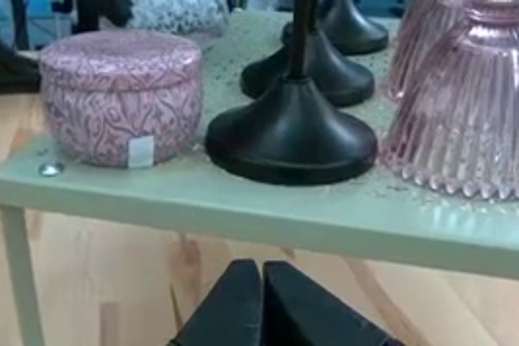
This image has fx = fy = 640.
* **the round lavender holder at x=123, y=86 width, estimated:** 5.8 centimeters
